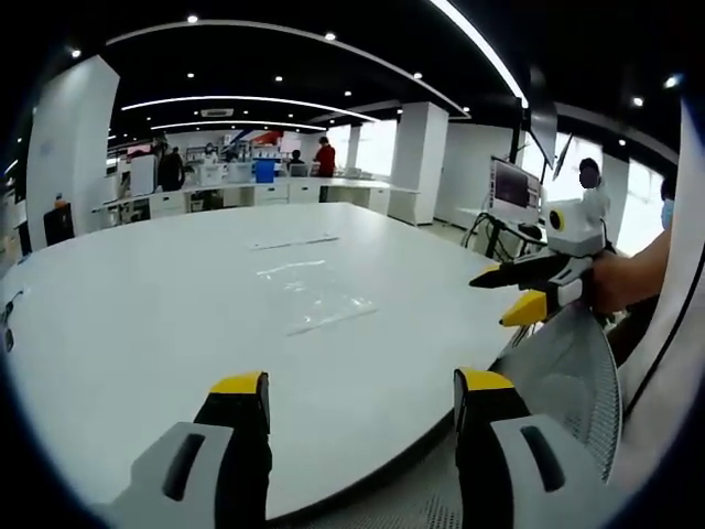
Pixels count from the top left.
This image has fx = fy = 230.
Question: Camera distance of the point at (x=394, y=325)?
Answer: 0.38 m.

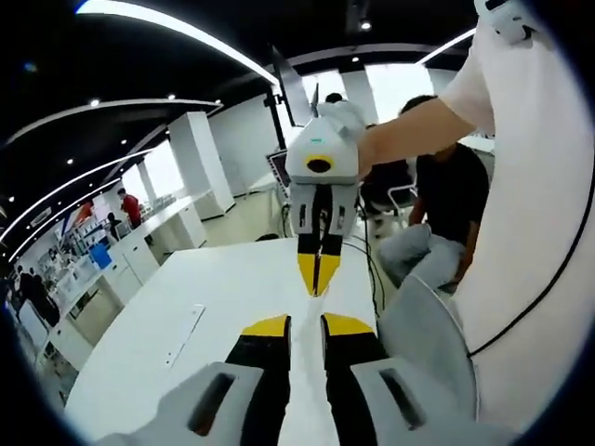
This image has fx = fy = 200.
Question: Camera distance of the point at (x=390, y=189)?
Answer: 1.63 m.

